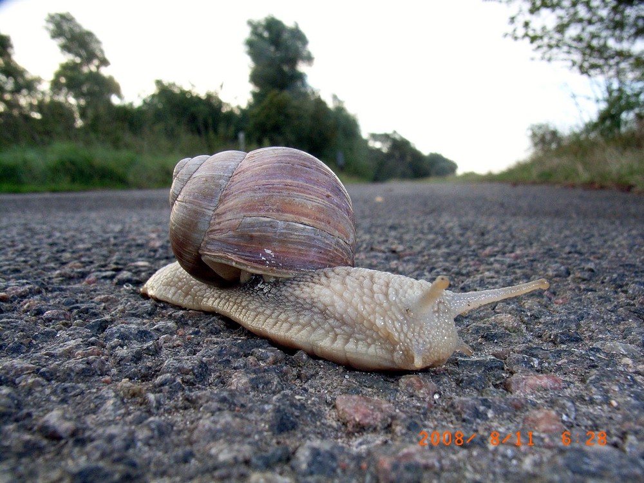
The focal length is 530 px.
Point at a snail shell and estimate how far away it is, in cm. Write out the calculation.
Pixel: (258, 216)
Endpoints: (170, 213), (353, 217)
Span in the image = √((353 − 170)² + (217 − 213)²) = 183 px
Real span ≈ 4.0 cm
Depth = focal length × real span / span in the image = 530 × 4.0 / 183 = 11.6 cm
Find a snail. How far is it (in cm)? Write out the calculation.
Pixel: (299, 266)
Endpoints: (170, 199), (470, 350)
Span in the image = √((470 − 170)² + (350 − 199)²) = 336 px
Real span ≈ 7.2 cm
Depth = focal length × real span / span in the image = 530 × 7.2 / 336 = 11.4 cm
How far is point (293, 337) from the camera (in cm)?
10.2
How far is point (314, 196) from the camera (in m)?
0.115
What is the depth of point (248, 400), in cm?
8.3
